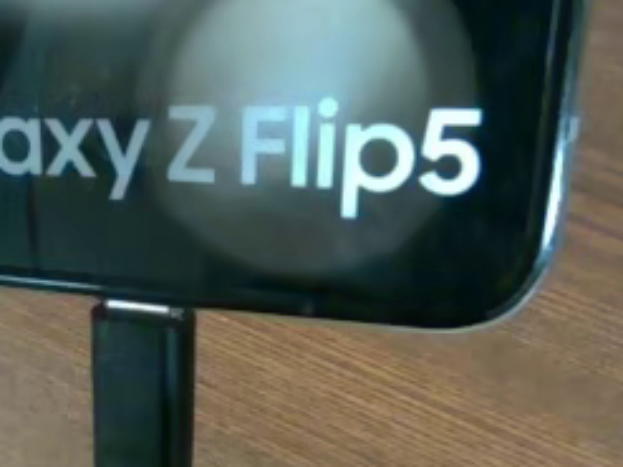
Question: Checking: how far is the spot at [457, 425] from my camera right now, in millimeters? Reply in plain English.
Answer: Seen from the camera, the spot at [457, 425] lies at a depth of 281 millimeters.

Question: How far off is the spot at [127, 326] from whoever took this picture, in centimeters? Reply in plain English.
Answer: The range from the camera to the spot at [127, 326] is 8.2 centimeters.

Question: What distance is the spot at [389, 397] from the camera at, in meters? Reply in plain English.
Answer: The spot at [389, 397] appears at a camera distance of 0.284 meters.

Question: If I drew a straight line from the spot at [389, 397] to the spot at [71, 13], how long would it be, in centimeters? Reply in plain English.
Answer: A string stretched from the spot at [389, 397] to the spot at [71, 13] would measure 23.1 centimeters.

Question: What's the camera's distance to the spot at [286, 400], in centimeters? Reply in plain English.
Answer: The spot at [286, 400] appears at a camera distance of 28.3 centimeters.

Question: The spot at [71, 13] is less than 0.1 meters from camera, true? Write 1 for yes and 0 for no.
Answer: 1

